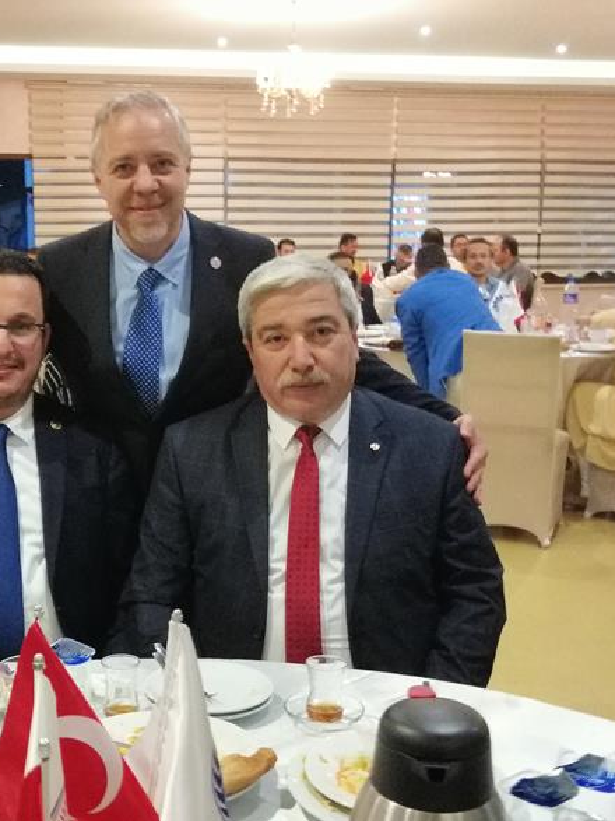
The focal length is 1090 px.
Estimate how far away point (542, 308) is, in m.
6.595
